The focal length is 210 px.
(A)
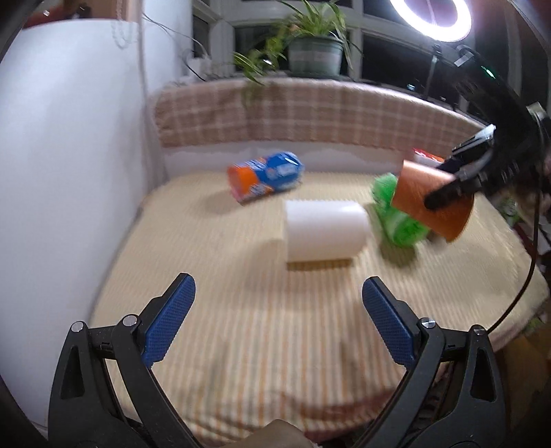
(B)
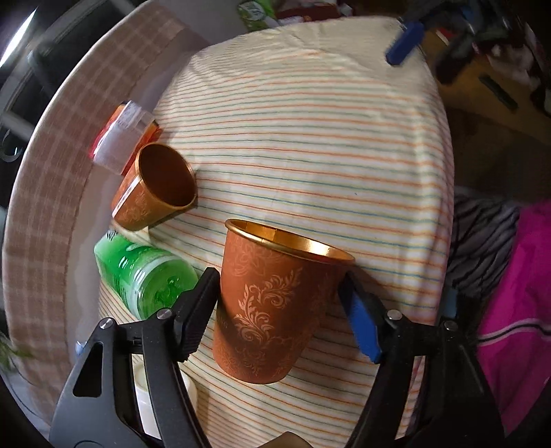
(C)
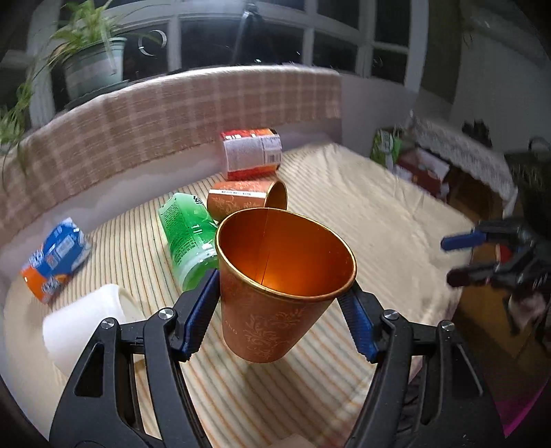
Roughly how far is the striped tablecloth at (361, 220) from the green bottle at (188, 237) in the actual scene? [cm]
23.1 centimetres or so.

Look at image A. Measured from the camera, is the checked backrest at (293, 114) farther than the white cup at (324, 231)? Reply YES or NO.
YES

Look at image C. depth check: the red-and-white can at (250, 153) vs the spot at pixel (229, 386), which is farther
The more distant is the red-and-white can at (250, 153).

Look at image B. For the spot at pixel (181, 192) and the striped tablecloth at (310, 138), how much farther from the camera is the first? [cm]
Looks like 2.6 centimetres.

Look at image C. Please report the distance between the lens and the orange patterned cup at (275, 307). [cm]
Estimated at 7.6 centimetres.

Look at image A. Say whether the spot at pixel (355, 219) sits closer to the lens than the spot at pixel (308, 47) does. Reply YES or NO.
YES

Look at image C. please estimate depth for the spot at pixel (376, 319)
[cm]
Roughly 7.1 centimetres.

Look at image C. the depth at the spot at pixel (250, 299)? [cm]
It's about 7.8 centimetres away.

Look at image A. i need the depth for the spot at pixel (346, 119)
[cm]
38.5 centimetres or so.

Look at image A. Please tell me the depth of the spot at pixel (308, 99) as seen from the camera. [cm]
I'd estimate 36.4 centimetres.

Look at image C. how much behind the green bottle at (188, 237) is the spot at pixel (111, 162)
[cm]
by 7.3 centimetres

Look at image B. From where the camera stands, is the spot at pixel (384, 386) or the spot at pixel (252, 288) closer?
Looks like the spot at pixel (384, 386).

